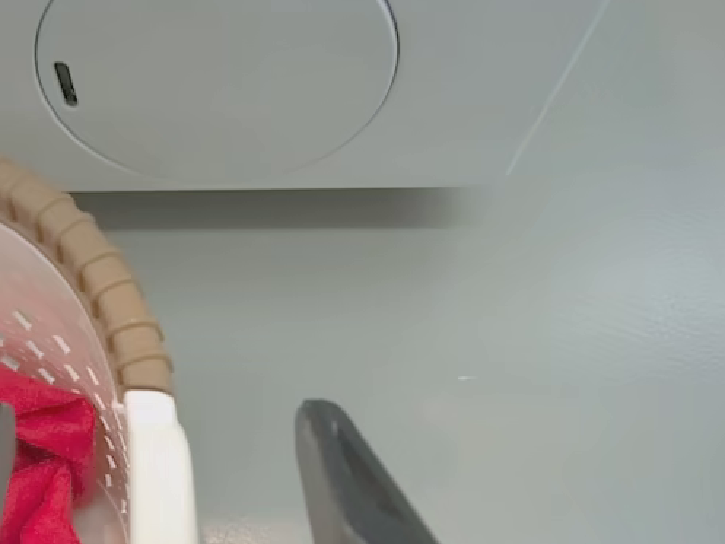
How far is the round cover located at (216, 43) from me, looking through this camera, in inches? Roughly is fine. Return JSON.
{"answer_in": 9}
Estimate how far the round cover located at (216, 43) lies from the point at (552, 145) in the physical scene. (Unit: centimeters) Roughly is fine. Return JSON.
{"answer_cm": 16}
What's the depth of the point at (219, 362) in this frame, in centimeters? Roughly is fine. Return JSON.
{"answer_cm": 27}
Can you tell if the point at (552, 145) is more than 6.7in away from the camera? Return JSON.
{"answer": true}
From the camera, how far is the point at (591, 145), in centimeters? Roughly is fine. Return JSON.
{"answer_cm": 34}
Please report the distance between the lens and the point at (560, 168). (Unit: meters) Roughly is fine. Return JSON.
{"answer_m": 0.33}
